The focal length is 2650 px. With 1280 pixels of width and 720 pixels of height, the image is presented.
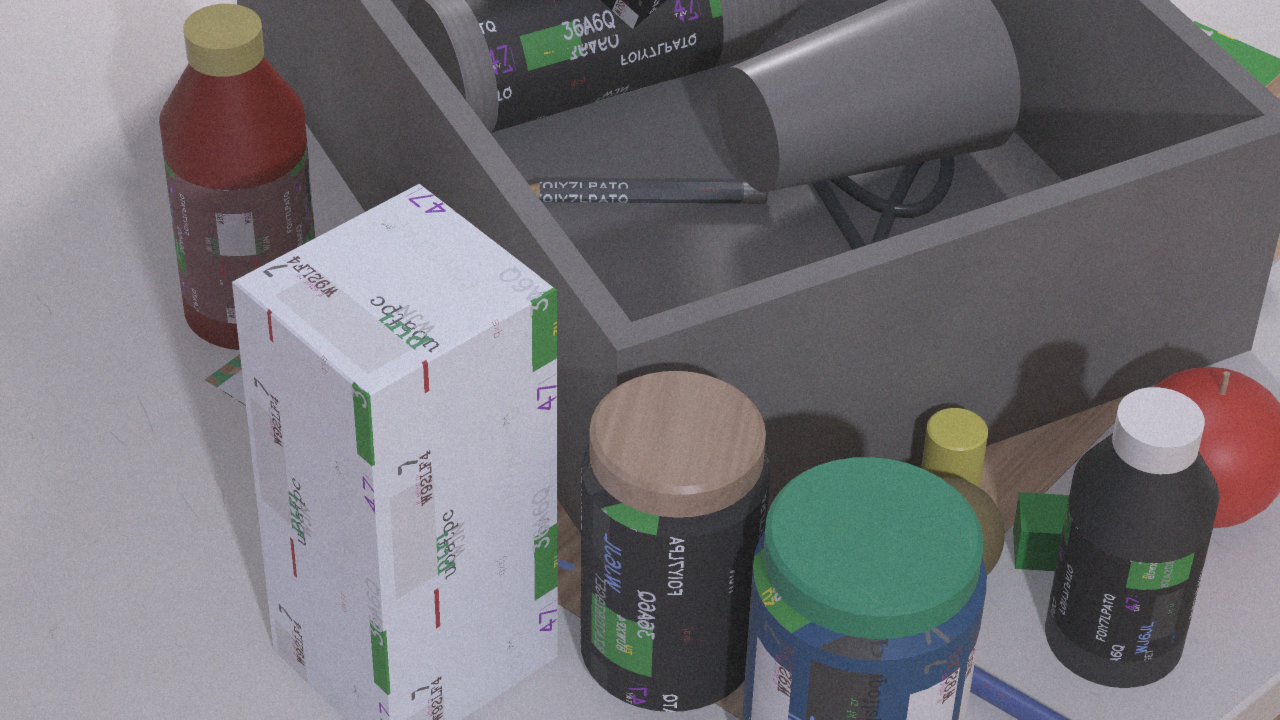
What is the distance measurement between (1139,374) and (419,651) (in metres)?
0.342

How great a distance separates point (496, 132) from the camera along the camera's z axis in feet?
3.955

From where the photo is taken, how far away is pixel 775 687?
891 mm

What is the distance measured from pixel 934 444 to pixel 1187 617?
0.382 feet

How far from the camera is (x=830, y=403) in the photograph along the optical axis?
39.46 inches

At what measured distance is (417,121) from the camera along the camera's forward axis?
3.470 ft

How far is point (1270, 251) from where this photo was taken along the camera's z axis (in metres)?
1.074

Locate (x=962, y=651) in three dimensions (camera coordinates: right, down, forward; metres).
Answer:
(0.107, 0.097, 0.877)

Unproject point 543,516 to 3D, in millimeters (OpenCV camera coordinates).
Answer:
(-34, 55, 924)

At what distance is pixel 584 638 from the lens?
96.3cm

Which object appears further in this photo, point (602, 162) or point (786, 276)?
point (602, 162)

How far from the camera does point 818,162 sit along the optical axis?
3.698 ft

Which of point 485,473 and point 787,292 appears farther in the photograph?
point 787,292

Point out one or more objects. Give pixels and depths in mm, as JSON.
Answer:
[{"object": "jar", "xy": [865, 597], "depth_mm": 852}, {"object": "bottle", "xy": [1134, 544], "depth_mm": 925}]

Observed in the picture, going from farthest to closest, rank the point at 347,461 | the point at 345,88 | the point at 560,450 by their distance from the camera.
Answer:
1. the point at 345,88
2. the point at 560,450
3. the point at 347,461

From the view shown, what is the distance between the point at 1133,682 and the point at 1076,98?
0.970ft

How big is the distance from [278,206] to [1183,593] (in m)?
0.384

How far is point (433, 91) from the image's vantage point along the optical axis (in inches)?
40.73
